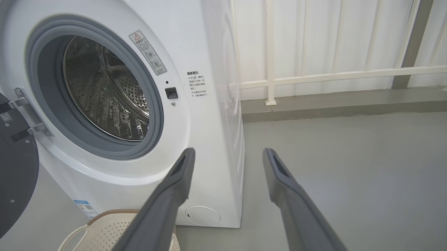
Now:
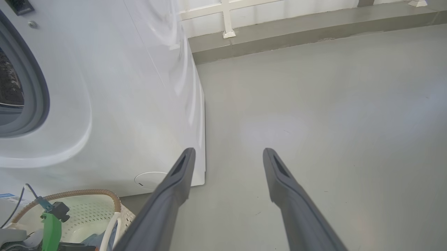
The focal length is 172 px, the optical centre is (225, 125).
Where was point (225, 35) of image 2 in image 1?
[267, 103]
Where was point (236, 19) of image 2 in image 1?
[277, 91]
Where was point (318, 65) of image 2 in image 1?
[352, 137]
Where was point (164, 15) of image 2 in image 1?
[233, 96]
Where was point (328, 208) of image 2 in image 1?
out of view
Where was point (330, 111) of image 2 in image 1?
[362, 182]
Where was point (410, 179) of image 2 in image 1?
out of view
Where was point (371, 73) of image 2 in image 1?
[404, 151]
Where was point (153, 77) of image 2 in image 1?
[227, 139]
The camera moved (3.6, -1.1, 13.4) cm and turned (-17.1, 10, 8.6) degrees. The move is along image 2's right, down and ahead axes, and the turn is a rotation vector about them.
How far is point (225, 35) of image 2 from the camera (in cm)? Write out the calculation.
Match in image 1: (267, 103)
Lens distortion: small
With the camera's turn undone = (267, 103) rotated by (17.1, -10, -8.6) degrees = (230, 44)
Disparity in y = 44 - 35 = 9 px, too small to triangulate
Estimated depth: about 90.9 cm
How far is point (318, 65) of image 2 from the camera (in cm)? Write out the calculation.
Match in image 1: (352, 137)
Lens distortion: small
With the camera's turn undone = (352, 137) rotated by (17.1, -10, -8.6) degrees = (311, 70)
Disparity in x = 311 - 318 = -7 px, too small to triangulate
Estimated depth: about 76.0 cm
